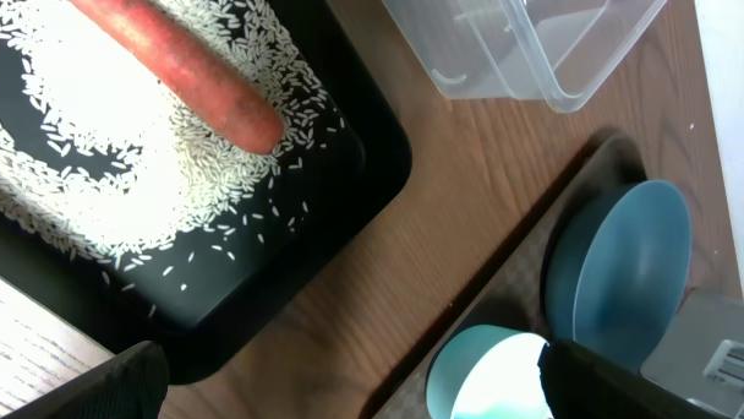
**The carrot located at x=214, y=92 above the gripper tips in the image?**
Yes.

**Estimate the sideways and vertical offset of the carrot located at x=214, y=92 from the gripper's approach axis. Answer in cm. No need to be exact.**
In the gripper's frame, pointing the fingers straight at the carrot located at x=214, y=92 calls for a shift of 7 cm to the left and 4 cm up.

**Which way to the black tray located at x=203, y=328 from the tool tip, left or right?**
Left, no doubt.

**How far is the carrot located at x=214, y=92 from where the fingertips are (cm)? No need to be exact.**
15 cm in a straight line.

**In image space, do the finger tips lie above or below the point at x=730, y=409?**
In the picture, the finger tips are above the point at x=730, y=409.

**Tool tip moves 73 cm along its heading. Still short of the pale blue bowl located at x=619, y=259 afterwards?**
No.

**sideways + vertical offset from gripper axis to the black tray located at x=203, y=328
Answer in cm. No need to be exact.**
In the gripper's frame, pointing the fingers straight at the black tray located at x=203, y=328 calls for a shift of 9 cm to the left and 9 cm down.

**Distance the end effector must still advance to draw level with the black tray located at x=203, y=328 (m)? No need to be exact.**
About 0.11 m, forward only.

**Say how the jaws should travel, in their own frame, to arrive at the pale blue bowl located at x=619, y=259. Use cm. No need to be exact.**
The gripper should go 29 cm to the right, 15 cm down and 30 cm forward.

